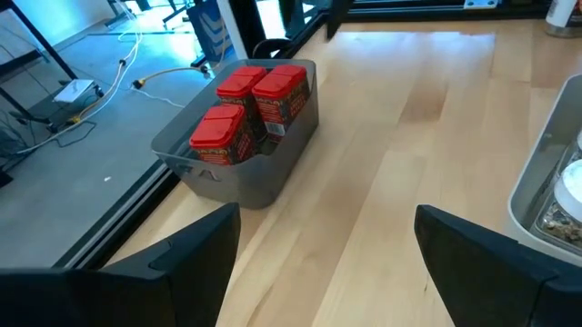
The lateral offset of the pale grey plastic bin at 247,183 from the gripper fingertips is 57 millimeters left.
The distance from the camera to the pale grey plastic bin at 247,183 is 298 millimeters.
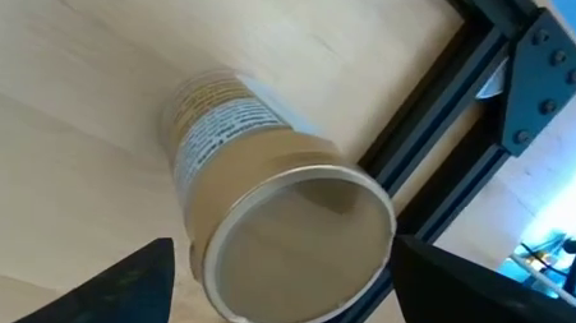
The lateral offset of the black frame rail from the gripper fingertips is 126 millimeters right.
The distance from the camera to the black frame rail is 207 millimeters.
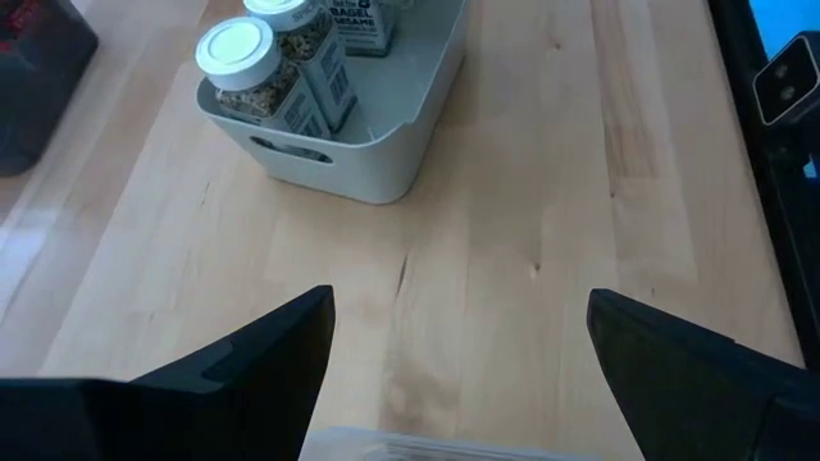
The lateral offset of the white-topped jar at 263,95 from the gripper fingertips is 98 millimeters left.
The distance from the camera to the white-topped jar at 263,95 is 240 millimeters.
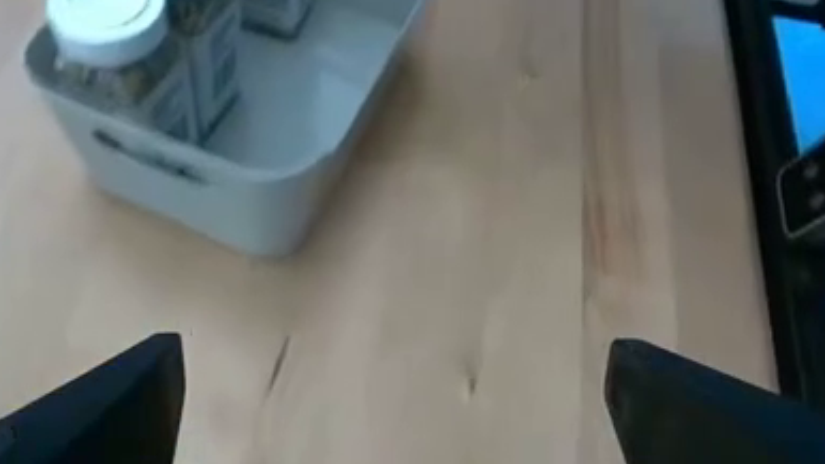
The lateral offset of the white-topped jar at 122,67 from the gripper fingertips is 87 millimeters left.
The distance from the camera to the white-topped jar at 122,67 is 271 millimeters.
